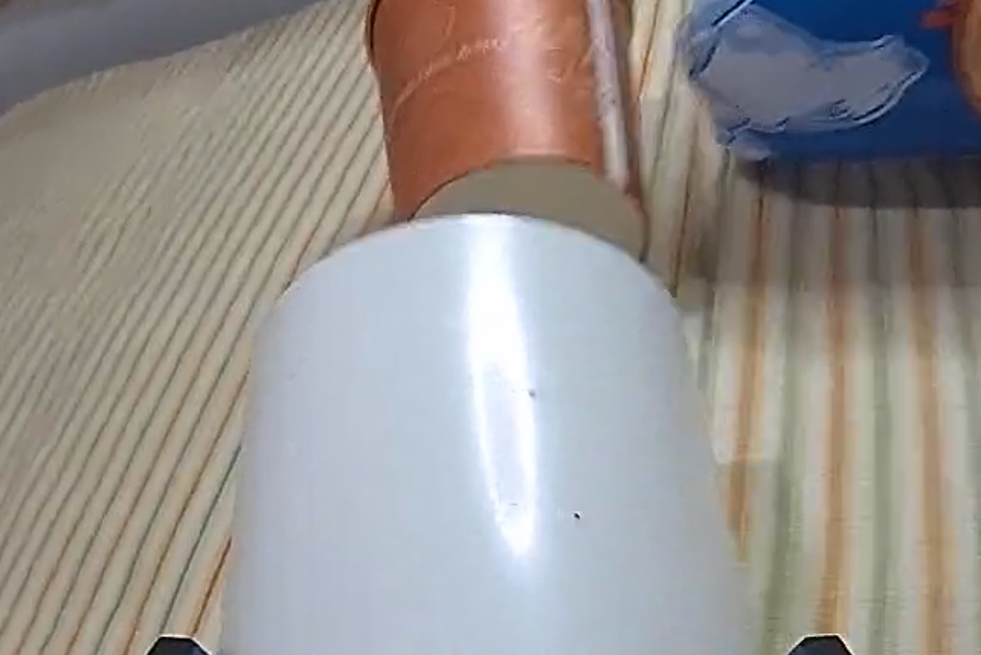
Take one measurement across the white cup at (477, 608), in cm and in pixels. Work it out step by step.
True size ~ 6.4 cm
Endpoints: (225, 608), (746, 608)
Size in pixels = 746 - 225 = 521 px
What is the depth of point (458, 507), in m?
0.105
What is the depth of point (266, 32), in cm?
40.3
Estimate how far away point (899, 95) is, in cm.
17.2
